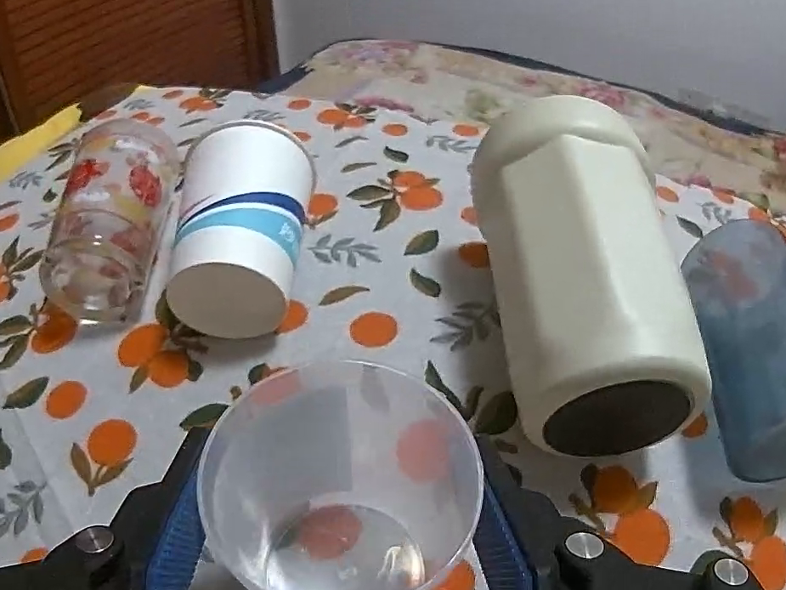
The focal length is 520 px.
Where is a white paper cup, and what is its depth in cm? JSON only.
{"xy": [245, 177], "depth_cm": 21.9}
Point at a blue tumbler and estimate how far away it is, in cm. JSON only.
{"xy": [783, 392], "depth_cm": 13.4}
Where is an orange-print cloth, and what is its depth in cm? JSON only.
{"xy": [23, 418], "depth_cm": 20.1}
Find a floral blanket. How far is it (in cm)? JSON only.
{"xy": [425, 81], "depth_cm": 109.7}
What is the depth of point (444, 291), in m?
0.25
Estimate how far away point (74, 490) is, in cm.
17.8
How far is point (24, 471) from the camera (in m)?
0.18
